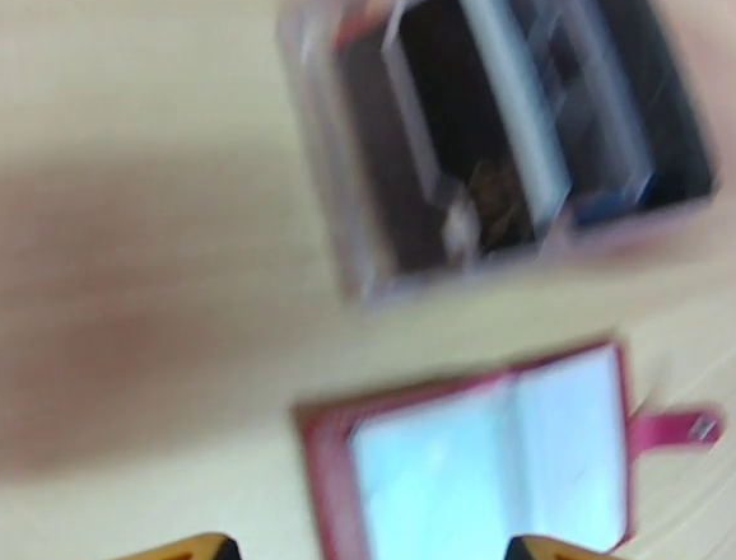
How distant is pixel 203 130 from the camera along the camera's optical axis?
0.161 meters

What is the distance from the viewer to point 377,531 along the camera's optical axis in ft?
0.529

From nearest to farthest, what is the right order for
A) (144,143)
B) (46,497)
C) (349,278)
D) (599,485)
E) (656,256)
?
(46,497) < (144,143) < (349,278) < (599,485) < (656,256)

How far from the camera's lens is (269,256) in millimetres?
166

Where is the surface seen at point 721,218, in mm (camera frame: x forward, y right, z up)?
(304, 242, 44)

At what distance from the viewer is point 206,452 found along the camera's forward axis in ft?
0.494

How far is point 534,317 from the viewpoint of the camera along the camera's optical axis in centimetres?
21.2

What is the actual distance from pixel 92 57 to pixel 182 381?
0.356 feet

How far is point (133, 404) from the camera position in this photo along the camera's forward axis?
143mm

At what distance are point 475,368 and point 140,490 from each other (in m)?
0.125

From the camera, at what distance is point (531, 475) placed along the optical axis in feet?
0.632

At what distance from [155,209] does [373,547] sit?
0.419ft

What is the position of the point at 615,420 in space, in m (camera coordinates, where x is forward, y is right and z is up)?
(0.220, 0.114, -0.063)

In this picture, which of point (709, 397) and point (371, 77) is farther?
point (709, 397)

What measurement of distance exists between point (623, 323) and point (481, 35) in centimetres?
16.2

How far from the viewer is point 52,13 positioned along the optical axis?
14.0 centimetres

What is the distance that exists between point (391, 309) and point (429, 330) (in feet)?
0.055

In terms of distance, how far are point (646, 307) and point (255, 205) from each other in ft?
0.656

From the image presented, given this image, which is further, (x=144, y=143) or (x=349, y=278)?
(x=349, y=278)

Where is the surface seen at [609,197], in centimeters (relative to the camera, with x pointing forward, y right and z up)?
(14.7, 7.2, 2.5)

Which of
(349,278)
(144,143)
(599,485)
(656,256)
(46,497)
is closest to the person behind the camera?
(46,497)

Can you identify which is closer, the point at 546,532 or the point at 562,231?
the point at 562,231

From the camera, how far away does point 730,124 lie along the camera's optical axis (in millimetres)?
336
